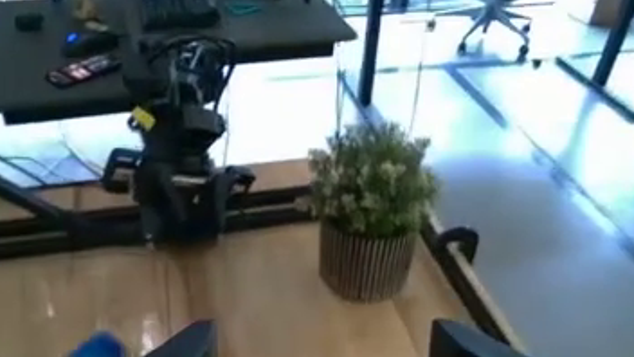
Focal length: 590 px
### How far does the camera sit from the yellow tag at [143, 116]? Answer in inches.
28.4 inches

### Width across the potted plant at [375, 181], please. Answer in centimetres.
13.3 centimetres

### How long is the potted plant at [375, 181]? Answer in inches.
9.5 inches

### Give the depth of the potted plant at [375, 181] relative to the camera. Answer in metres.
0.692 metres

